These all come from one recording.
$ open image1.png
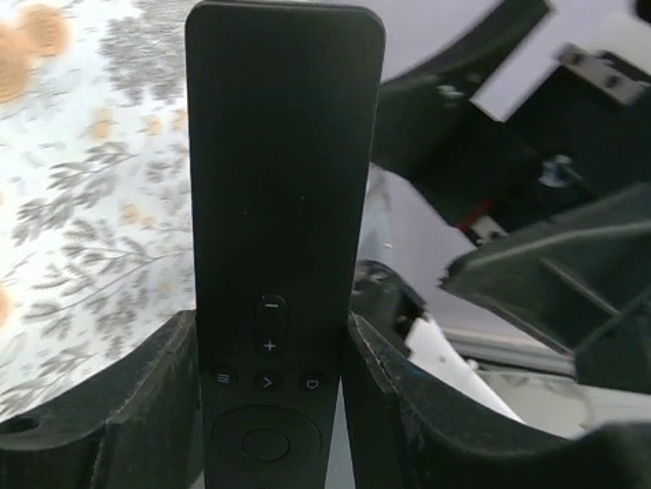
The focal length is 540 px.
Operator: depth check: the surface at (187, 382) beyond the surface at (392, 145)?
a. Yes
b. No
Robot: b
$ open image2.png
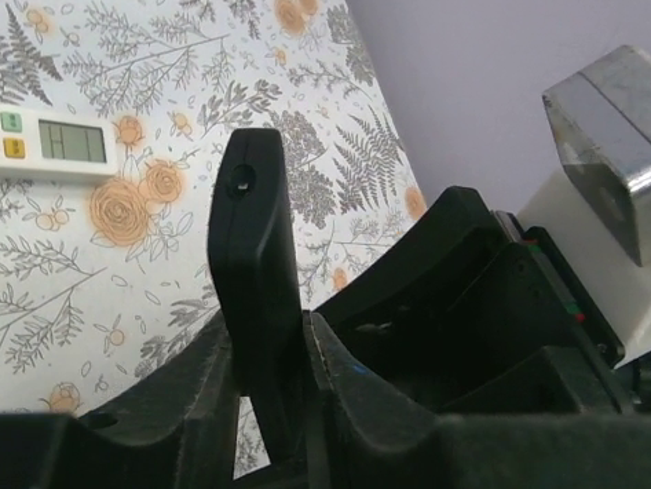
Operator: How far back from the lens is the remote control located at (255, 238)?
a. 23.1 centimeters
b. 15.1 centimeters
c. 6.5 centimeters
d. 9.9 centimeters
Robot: d
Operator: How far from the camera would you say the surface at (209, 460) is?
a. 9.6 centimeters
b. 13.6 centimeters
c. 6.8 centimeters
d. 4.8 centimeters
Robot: c
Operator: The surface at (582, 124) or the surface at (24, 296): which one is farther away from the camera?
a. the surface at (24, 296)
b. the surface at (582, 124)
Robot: a
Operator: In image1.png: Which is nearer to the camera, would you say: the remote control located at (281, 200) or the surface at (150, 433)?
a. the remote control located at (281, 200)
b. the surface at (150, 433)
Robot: b
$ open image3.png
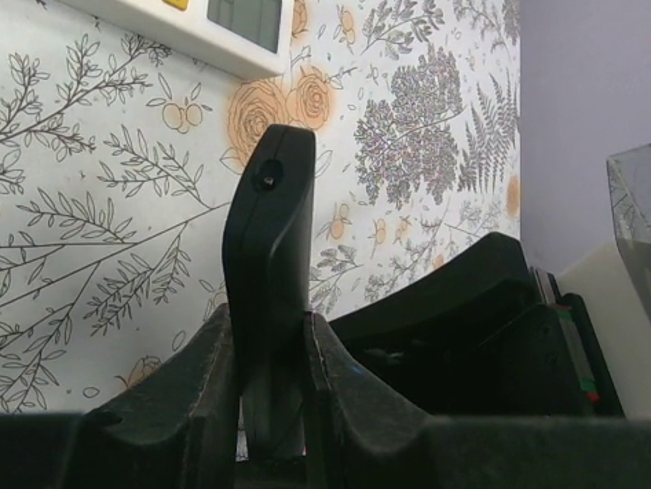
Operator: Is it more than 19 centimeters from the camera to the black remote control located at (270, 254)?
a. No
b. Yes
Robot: a
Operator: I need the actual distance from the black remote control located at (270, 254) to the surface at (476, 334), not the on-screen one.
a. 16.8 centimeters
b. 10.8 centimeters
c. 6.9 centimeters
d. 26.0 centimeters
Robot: b
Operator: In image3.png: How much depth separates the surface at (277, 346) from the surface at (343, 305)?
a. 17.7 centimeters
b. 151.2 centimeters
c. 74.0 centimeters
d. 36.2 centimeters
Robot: a
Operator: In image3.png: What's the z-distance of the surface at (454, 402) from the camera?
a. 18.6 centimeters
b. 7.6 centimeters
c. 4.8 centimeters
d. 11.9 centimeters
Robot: a
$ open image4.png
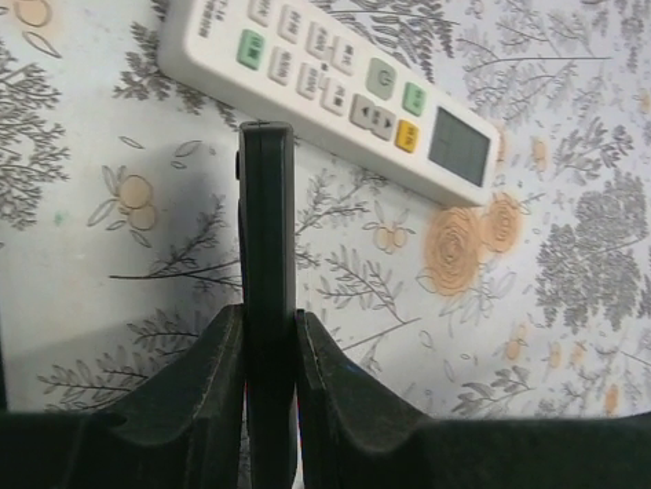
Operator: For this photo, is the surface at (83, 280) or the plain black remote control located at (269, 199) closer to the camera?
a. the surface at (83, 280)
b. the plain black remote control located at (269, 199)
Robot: b
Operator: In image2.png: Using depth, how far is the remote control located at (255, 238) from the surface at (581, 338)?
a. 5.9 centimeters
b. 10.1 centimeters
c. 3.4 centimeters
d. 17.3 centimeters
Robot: b
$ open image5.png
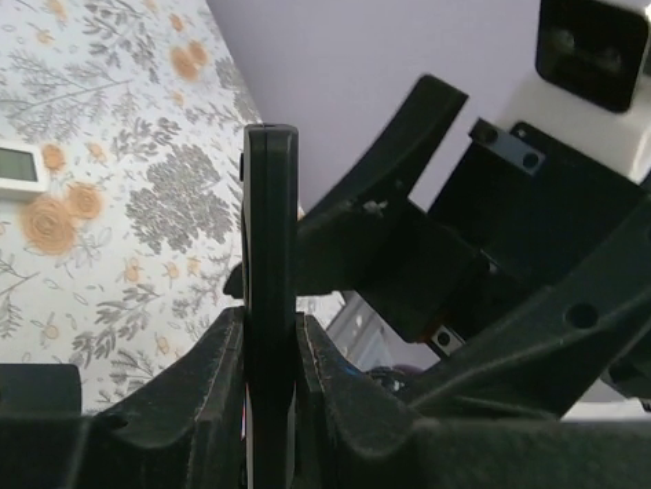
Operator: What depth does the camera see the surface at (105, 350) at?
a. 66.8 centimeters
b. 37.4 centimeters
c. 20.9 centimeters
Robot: b
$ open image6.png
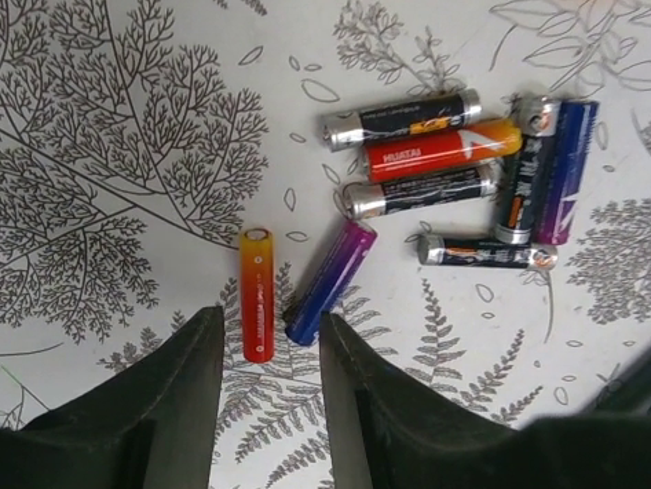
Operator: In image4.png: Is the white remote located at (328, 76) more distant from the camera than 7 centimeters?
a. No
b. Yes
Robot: b
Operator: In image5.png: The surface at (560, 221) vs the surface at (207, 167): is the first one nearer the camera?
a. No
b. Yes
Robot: b
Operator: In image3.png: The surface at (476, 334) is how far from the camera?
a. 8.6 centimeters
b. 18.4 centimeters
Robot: b
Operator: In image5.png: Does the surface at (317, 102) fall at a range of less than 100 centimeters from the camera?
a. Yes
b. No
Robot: a
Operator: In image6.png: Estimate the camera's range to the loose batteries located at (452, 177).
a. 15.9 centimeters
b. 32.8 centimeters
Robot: a
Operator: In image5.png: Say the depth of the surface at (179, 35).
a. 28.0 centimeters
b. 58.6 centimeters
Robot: b
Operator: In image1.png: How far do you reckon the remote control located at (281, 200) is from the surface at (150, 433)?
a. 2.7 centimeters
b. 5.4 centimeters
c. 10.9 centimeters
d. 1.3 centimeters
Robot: b
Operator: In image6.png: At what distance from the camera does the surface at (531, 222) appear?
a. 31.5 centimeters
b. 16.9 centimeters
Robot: b
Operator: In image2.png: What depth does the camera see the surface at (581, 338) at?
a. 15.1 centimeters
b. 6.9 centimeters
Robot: a
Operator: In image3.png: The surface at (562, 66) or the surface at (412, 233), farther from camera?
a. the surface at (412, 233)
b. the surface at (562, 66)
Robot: b
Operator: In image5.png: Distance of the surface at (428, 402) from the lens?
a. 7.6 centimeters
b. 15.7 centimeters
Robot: b
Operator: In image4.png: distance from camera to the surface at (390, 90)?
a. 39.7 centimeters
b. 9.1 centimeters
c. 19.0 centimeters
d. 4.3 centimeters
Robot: c
